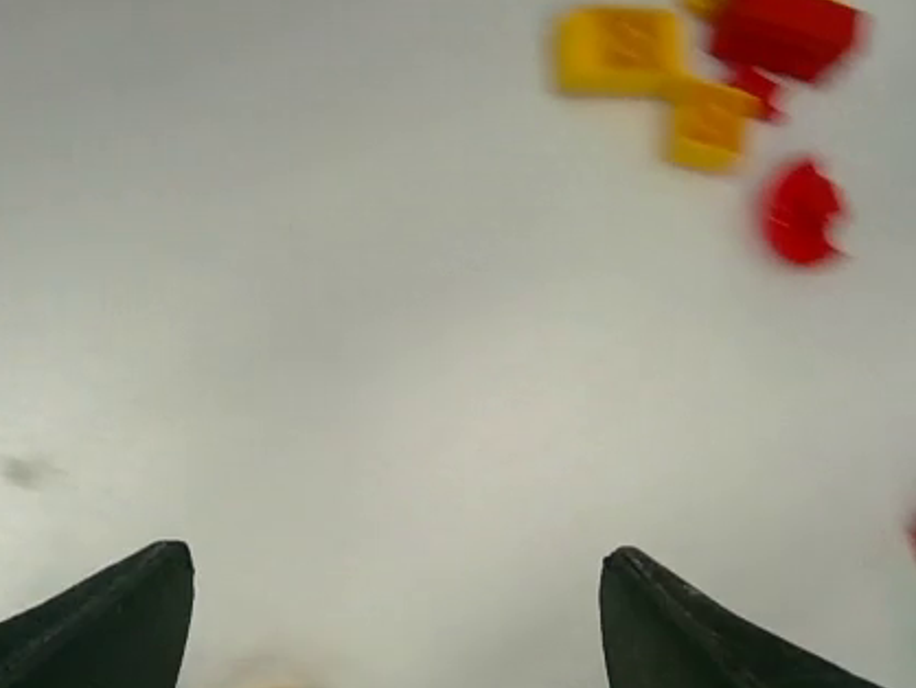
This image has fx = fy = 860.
> Would it be wrong to say the yellow square brick @ (616, 51) is in the right half of the picture?
No
> If you push the yellow square brick @ (616, 51) sideways from its right side, as seen from the camera, does it move toward the gripper or away from the gripper?
Toward the gripper
